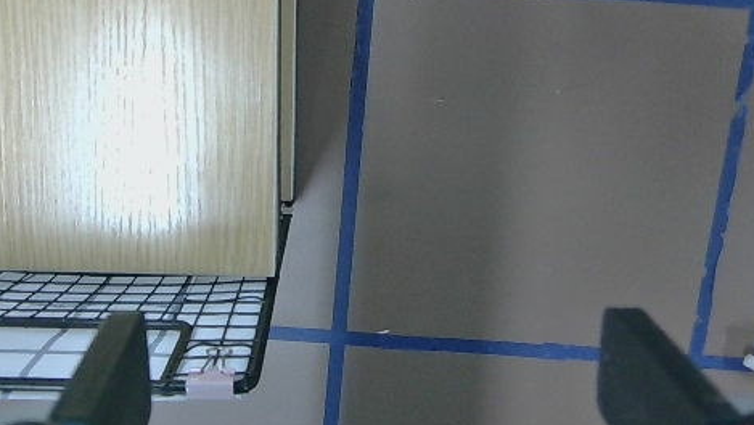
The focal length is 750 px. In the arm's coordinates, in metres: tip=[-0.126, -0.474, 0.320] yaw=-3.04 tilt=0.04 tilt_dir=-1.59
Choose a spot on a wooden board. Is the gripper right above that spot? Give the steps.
Wooden board: at (98, 21)
Where the gripper would land: (346, 122)
Offset right in the picture: about -0.133 m
Offset up in the picture: about 0.066 m
Picture right, in the arm's axes = (cos(yaw), sin(yaw)) = (cos(-3.04), sin(-3.04)) = (-0.995, -0.101)
Picture up, in the arm's axes = (-sin(yaw), cos(yaw)) = (0.101, -0.995)
Move = offset right * picture right + offset up * picture up = -0.133 * (-0.995, -0.101) + 0.066 * (0.101, -0.995) = (0.139, -0.052) m
New position = tip + move = (-0.126, -0.474) + (0.139, -0.052) = (0.013, -0.526) m
Length of the move = sqrt(0.139^2 + (-0.052)^2) = 0.148 m
Lined up (within 0.02 m)? 0.148 >= 0.02, so no
